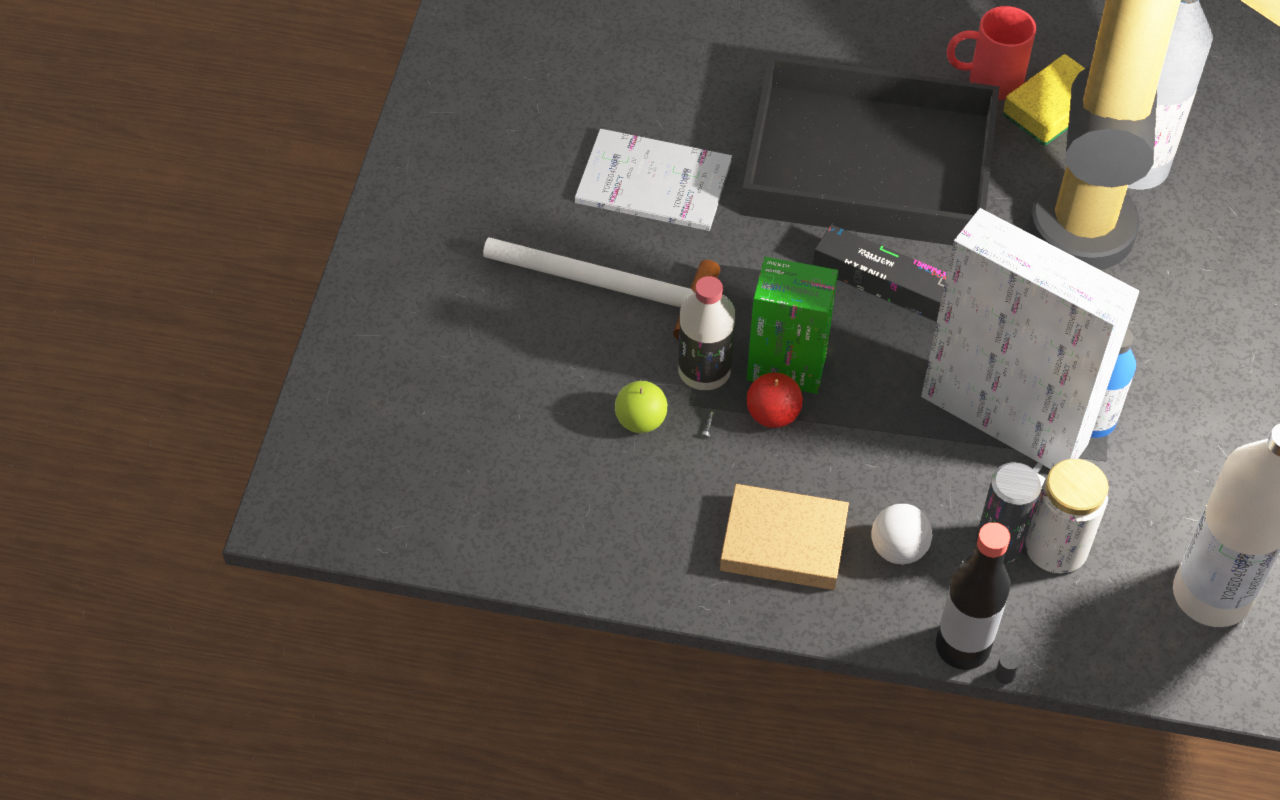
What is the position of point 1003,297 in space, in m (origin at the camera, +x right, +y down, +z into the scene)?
(0.388, -0.109, 2.220)

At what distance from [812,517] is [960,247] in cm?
34.7

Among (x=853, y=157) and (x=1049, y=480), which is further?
(x=853, y=157)

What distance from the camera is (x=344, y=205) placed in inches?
137.94

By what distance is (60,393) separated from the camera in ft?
10.763

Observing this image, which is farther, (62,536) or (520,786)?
(62,536)

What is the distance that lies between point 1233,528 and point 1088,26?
920 millimetres

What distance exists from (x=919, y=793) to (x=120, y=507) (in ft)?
4.161

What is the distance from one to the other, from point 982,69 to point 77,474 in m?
1.503

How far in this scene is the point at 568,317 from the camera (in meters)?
2.508

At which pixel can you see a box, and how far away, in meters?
(784, 536), 2.303 meters

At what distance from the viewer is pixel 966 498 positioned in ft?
7.761

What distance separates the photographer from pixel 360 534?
2332 mm

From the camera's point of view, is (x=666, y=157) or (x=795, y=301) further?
(x=666, y=157)

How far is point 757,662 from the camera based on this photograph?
3.020 meters

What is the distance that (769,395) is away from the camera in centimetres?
237.4

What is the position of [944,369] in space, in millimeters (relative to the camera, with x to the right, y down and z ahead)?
(348, -35, 2377)

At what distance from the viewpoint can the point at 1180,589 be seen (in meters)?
2.273
